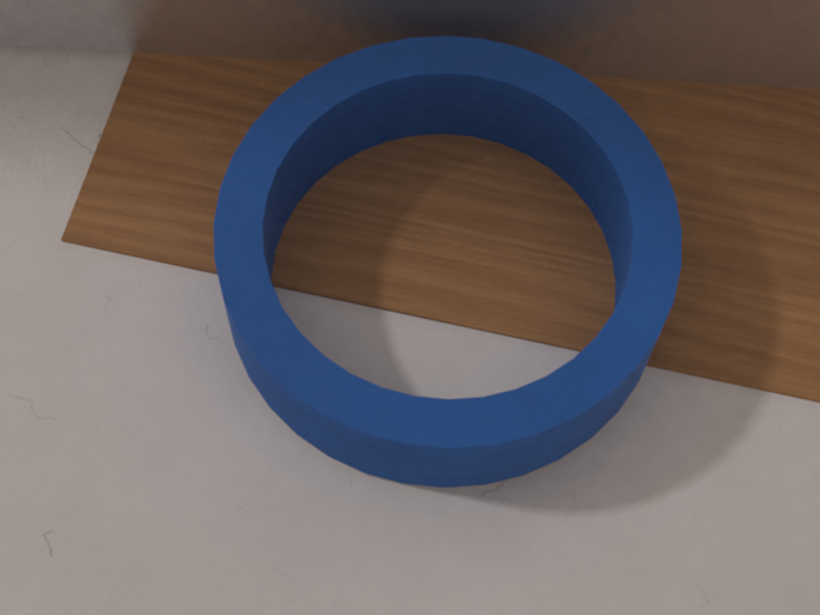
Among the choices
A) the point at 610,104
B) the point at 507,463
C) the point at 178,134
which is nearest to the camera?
the point at 507,463

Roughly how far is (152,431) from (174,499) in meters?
0.016

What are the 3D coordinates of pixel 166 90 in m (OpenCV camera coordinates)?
(-0.058, -0.051, 0.322)

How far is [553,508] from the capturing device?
28.0 centimetres

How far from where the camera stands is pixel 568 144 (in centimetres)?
30.0

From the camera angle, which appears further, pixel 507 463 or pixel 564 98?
pixel 564 98

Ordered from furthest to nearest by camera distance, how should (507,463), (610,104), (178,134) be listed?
(178,134) > (610,104) > (507,463)

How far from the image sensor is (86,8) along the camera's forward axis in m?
0.312

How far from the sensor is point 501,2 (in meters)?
0.302

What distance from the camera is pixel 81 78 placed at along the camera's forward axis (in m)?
0.324

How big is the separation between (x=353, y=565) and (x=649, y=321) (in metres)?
0.077

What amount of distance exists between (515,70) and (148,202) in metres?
0.087

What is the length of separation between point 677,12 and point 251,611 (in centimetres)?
15.8

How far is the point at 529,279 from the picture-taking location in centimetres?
30.2

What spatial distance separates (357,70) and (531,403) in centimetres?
8.5

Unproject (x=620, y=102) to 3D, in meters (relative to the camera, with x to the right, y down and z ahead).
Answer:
(0.050, -0.049, 0.322)

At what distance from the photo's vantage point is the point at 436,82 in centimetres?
29.9

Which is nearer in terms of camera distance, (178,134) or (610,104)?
(610,104)

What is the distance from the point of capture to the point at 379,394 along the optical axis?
0.864 feet

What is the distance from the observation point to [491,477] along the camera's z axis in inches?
10.92

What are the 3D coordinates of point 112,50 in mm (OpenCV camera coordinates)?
(-71, -61, 326)

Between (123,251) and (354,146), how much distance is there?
5.7 cm
